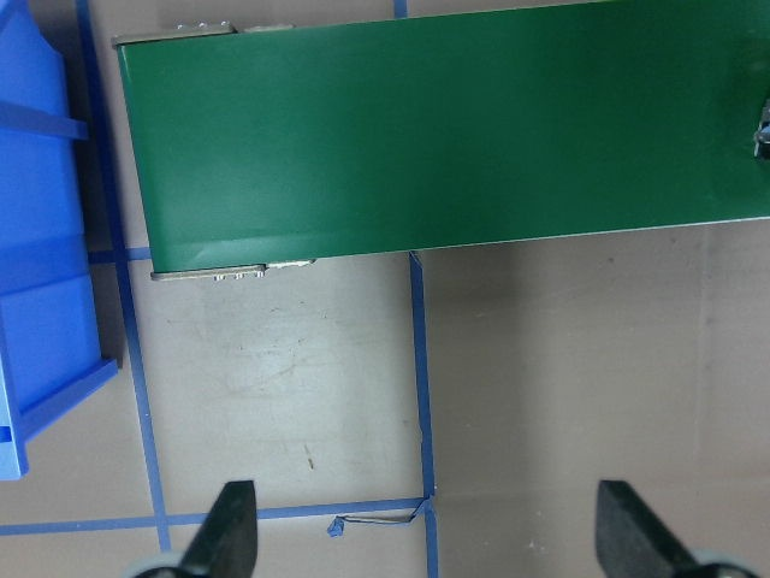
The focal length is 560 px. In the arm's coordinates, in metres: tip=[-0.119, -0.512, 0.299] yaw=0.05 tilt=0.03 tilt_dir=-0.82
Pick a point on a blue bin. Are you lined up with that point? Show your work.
Blue bin: pixel (52, 367)
Going straight down, the gripper lands at: (399, 310)
Offset right in the picture ≈ -0.246 m
Offset up in the picture ≈ -0.022 m
Picture right, in the arm's axes = (cos(yaw), sin(yaw)) = (cos(0.05), sin(0.05)) = (0.999, 0.050)
Picture up, in the arm's axes = (-sin(yaw), cos(yaw)) = (-0.050, 0.999)
Move = offset right * picture right + offset up * picture up = -0.246 * (0.999, 0.050) + (-0.022) * (-0.050, 0.999) = (-0.245, -0.034) m
Target = tip + move = (-0.119, -0.512) + (-0.245, -0.034) = (-0.364, -0.546) m
Distance to move = sqrt((-0.245)^2 + (-0.034)^2) = 0.247 m
Lined up (within 0.02 m)? 0.247 >= 0.02, so no
